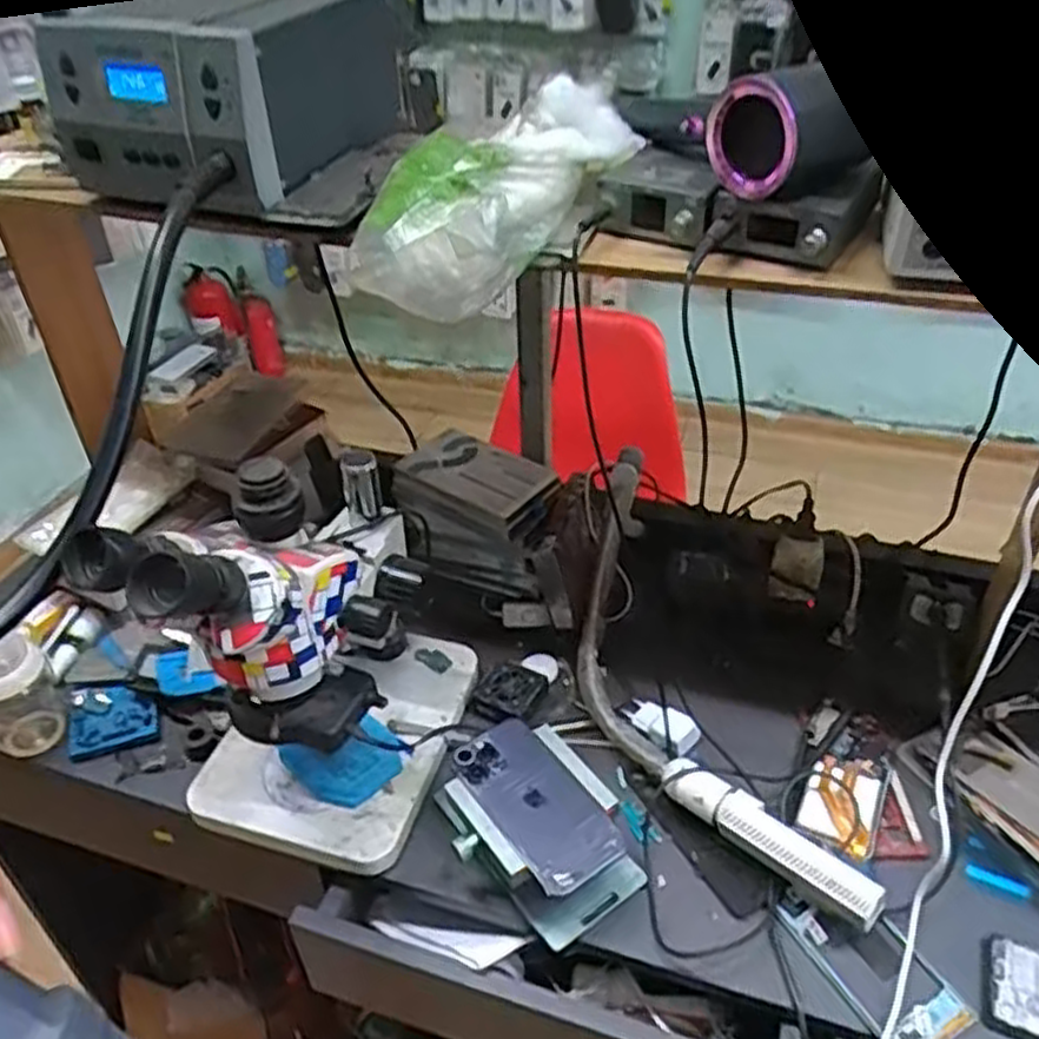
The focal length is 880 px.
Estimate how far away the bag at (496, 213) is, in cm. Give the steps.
Edge pixels: (593, 84), (379, 298)
Physical size ~ 21.6 cm
Size in pixels = sqrt((593 - 379)**2 + (298 - 84)**2) = 303 px
Depth = focal length * physical size / size in pixels = 880 * 21.6 / 303 = 62.7 cm
